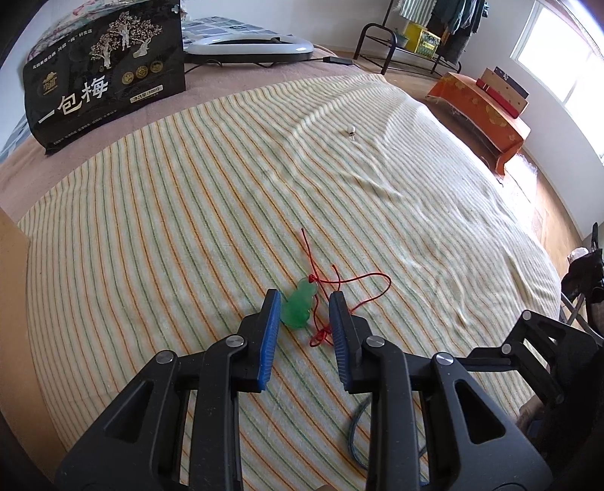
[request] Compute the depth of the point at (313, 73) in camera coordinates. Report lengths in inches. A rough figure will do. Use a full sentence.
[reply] The camera's distance to the point at (313, 73) comes out to 12 inches.
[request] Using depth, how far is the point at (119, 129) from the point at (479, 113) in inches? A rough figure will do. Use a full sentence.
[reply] The straight-line distance between the point at (119, 129) and the point at (479, 113) is 66 inches.
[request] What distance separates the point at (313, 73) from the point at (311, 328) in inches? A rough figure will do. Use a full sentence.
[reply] A string stretched from the point at (313, 73) to the point at (311, 328) would measure 15 inches.
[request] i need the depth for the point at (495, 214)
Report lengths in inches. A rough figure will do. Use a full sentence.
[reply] The estimated depth of the point at (495, 214) from the camera is 9 inches.
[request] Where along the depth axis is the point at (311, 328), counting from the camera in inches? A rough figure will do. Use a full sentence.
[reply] The camera sees the point at (311, 328) at a depth of 5 inches.
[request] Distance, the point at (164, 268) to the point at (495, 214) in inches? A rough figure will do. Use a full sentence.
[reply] The point at (164, 268) and the point at (495, 214) sit about 14 inches from each other.
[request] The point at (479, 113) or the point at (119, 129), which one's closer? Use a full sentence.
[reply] Looking at the point at (119, 129) and the point at (479, 113), what sits nearer the lens is the point at (119, 129).
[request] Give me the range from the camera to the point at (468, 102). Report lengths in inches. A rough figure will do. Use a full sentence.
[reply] The camera's distance to the point at (468, 102) comes out to 40 inches.
